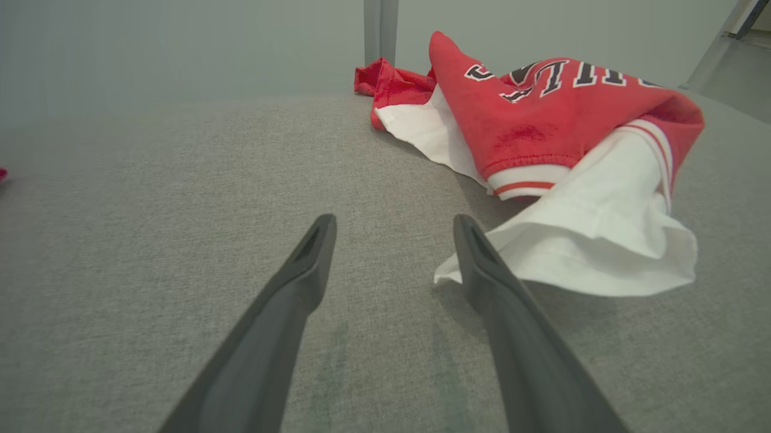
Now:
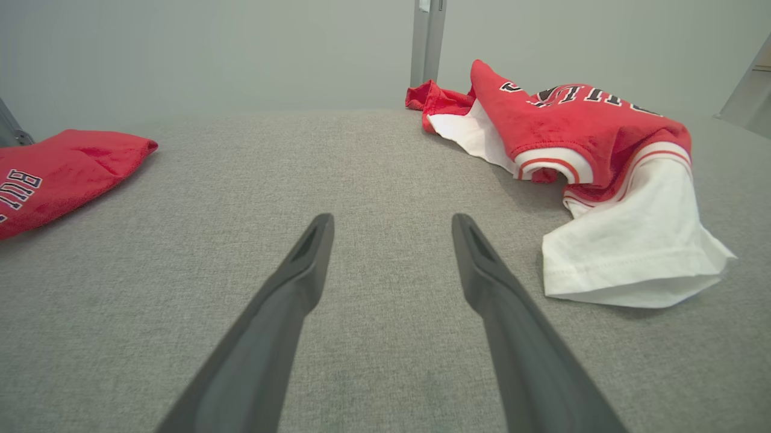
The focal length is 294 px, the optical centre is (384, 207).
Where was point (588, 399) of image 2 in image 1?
on the gripper
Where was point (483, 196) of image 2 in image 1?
[449, 226]
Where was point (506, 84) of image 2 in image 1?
[473, 68]
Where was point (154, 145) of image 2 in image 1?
[3, 172]
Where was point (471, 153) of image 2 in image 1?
[432, 158]
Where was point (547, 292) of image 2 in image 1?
hidden
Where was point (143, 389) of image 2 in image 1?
out of view
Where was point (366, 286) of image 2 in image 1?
hidden
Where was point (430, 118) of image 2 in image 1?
[380, 112]
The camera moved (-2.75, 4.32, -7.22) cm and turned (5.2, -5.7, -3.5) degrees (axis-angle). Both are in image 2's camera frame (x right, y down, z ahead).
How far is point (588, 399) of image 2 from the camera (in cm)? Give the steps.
Same point in image 1: it moves with the camera, so can't triangulate
Depth: about 5.2 cm
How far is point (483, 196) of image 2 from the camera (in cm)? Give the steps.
Same point in image 1: (449, 226)
Lens distortion: small
Without the rotation = (449, 226) rotated by (-5.2, 5.7, 3.5) degrees = (479, 259)
Disparity in y = 259 - 196 = 63 px
Pixels from centre = 259 - 207 = 52 px
Depth = (focal length * move down - pixels from centre * move ahead) / disparity = (294 * 4.32 - 52 * (-7.22)) / 63 = (1270.08 - (-375.44)) / 63 = 1645.52 / 63 = 26.1 cm
